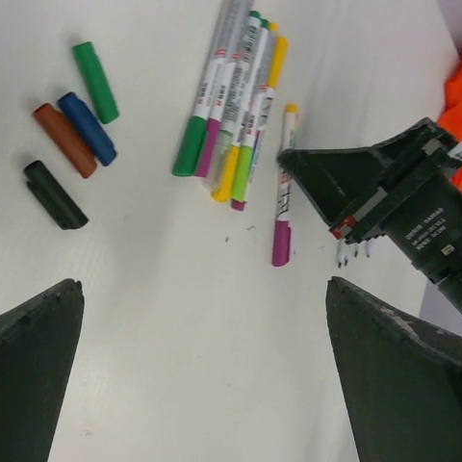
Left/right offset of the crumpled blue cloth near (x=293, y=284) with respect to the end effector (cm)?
Not in frame

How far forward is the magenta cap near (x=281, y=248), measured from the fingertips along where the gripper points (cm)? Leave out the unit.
14.4

